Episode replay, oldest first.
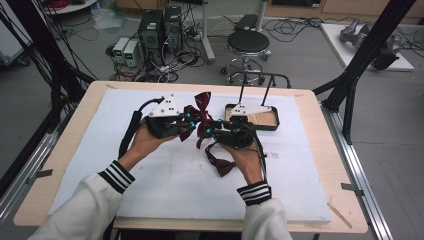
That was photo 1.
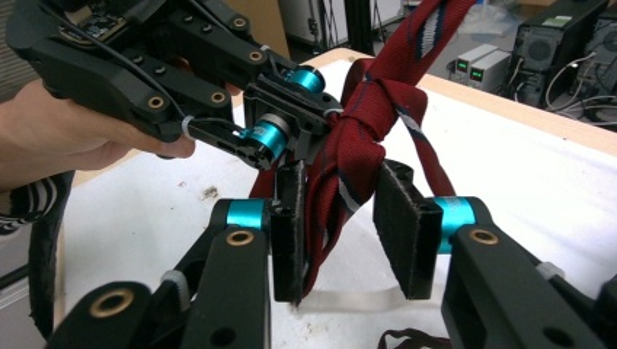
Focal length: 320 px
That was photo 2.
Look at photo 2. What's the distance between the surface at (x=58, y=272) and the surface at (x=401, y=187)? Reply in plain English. Roughly 0.394 m.
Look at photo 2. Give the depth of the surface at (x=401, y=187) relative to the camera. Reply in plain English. About 0.084 m.
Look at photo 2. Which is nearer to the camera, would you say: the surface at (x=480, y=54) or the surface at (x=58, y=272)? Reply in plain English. That would be the surface at (x=58, y=272).
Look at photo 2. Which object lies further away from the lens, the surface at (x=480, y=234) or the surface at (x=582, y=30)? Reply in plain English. The surface at (x=582, y=30) is deeper.
